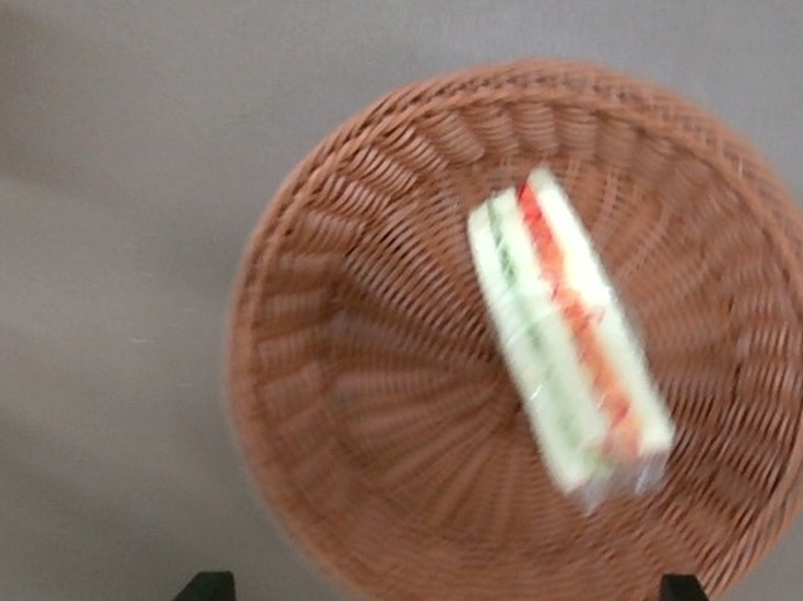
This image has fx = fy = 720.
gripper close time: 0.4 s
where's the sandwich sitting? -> The sandwich is inside the brown woven basket.
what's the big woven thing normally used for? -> holding or carrying items
Along the approach axis only, how far from the fingertips to the basket seen at (335, 437)? -> approximately 22.9 cm
I need to point straight at the sandwich seen at (568, 335). How much left/right, how much up/down? -> 3.8 cm to the right, then 3.9 cm up
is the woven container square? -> No, the woven container is round.
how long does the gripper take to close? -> 0.4 s
The basket seen at (335, 437) — left of the gripper or not? Yes or no? -> yes
